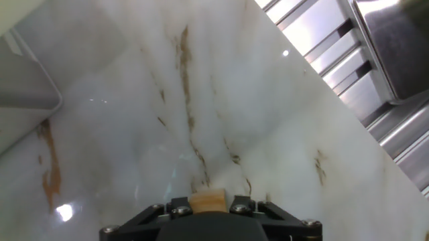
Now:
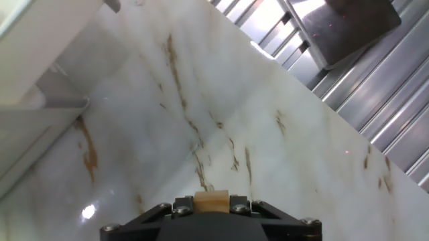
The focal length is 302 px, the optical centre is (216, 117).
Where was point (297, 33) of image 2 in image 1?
[359, 50]
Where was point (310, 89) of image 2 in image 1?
[366, 127]
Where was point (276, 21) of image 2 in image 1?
[332, 30]
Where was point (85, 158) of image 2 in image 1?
[44, 178]
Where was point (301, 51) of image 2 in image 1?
[360, 75]
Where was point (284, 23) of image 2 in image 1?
[342, 33]
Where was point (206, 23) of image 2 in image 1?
[236, 18]
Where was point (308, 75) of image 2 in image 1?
[365, 108]
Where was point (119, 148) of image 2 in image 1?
[93, 171]
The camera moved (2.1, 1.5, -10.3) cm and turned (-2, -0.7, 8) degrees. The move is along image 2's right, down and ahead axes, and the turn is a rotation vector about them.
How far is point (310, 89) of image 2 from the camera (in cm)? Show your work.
In image 1: (366, 127)
Lens distortion: small
Without the rotation = (366, 127) rotated by (2, 0.7, -8) degrees = (370, 95)
Parallax in x = 370 - 310 = 60 px
Pixels from centre = 370 - 216 = 154 px
Depth = (focal length * move right - pixels from centre * move ahead) / parallax = (302 * 2.1 - 154 * (-10.3)) / 60 = (634.2 - (-1586.2)) / 60 = 2220.4 / 60 = 37.0 cm
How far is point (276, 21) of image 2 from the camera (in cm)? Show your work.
In image 1: (332, 30)
Lens distortion: small
Without the rotation = (332, 30) rotated by (2, 0.7, -8) degrees = (323, 2)
Parallax in x = 323 - 276 = 47 px
Pixels from centre = 323 - 216 = 107 px
Depth = (focal length * move right - pixels from centre * move ahead) / parallax = (302 * 2.1 - 107 * (-10.3)) / 47 = (634.2 - (-1102.1)) / 47 = 1736.3 / 47 = 36.9 cm
